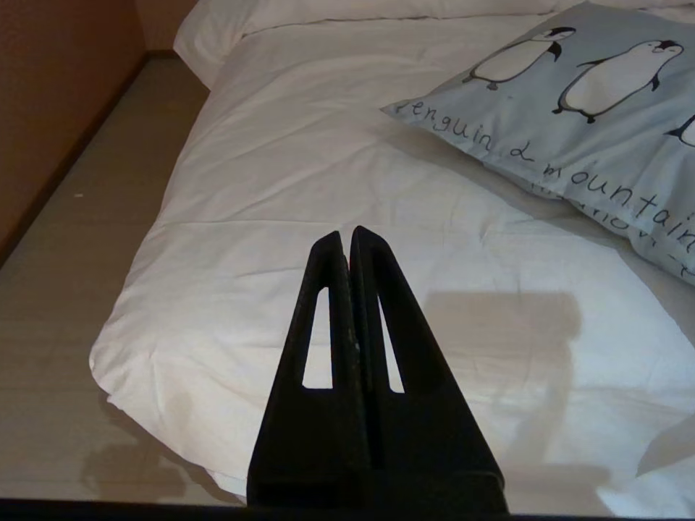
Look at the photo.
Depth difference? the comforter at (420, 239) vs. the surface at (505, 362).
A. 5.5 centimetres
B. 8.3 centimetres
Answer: B. 8.3 centimetres
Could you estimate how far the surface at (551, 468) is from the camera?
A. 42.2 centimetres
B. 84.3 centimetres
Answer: A. 42.2 centimetres
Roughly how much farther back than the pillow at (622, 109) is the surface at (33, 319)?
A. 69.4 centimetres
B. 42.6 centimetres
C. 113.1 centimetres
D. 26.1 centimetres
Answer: A. 69.4 centimetres
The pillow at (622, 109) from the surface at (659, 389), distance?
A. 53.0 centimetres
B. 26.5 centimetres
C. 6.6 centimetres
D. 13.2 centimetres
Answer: B. 26.5 centimetres
